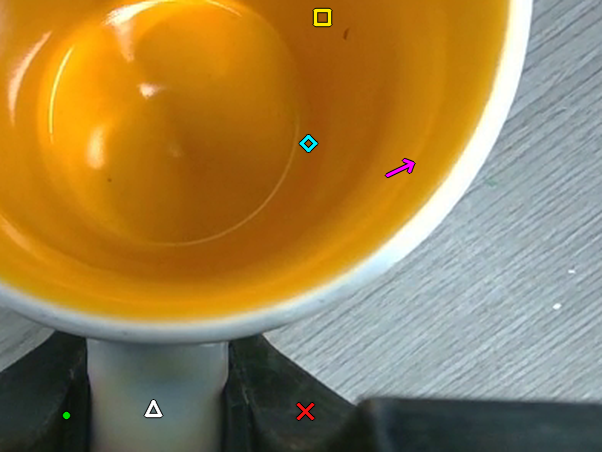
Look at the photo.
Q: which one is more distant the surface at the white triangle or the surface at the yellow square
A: The surface at the yellow square.
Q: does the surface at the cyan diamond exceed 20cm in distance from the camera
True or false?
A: False.
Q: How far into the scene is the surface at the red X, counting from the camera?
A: 8.4cm.
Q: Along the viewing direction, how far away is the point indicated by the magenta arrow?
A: 9.3cm.
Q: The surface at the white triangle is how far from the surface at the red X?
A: 2.3cm.
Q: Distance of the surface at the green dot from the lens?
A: 8.0cm.
